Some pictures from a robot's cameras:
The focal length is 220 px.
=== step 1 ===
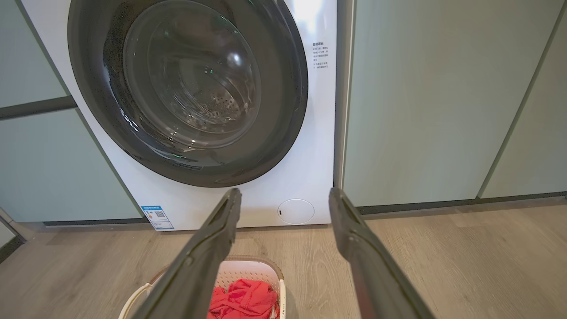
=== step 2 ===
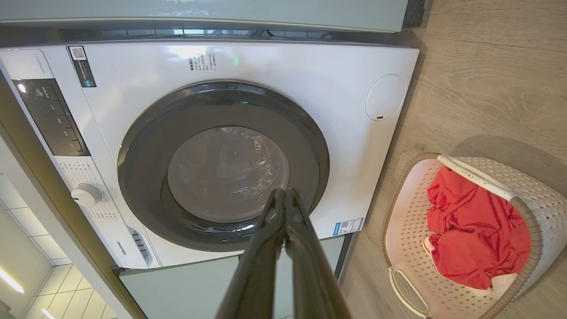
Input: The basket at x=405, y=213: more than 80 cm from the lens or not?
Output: no
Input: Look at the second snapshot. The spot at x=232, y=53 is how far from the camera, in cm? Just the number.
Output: 42
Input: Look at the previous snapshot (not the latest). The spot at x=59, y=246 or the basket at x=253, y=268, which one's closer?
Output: basket at x=253, y=268
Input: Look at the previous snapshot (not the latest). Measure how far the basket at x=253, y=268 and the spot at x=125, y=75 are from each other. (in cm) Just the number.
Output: 52
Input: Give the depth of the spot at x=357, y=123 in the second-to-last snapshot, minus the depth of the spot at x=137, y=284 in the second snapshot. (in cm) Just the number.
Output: -15
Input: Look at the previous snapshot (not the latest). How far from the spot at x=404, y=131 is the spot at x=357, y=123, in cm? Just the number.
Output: 13
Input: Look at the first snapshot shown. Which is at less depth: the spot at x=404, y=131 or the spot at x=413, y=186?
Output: spot at x=404, y=131
